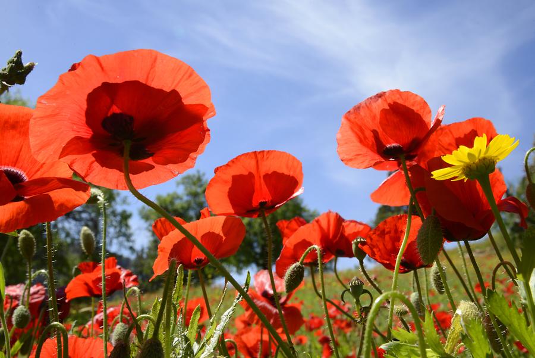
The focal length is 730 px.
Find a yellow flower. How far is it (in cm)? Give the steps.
Pixel: (476, 158)
Endpoints: (433, 178), (518, 140)
Apparent size = sqrt((518 - 433)^2 + (178 - 140)^2) = 93 px
Physical size: about 4.1 cm
Depth = focal length * physical size / apparent size = 730 * 4.1 / 93 = 32.2 cm
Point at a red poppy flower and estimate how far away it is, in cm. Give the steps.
Pixel: (122, 115)
Endpoints: (31, 126), (213, 110)
Apparent size = sqrt((213 - 31)^2 + (126 - 110)^2) = 183 px
Physical size: about 7.9 cm
Depth = focal length * physical size / apparent size = 730 * 7.9 / 183 = 31.5 cm
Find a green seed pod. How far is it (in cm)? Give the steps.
Pixel: (430, 239)
Endpoints: (427, 264), (432, 215)
Apparent size = sqrt((432 - 427)^2 + (264 - 215)^2) = 49 px
Physical size: about 2.2 cm
Depth = focal length * physical size / apparent size = 730 * 2.2 / 49 = 32.8 cm
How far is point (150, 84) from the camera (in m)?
0.315
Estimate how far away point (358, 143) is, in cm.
40.5
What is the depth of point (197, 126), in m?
0.325
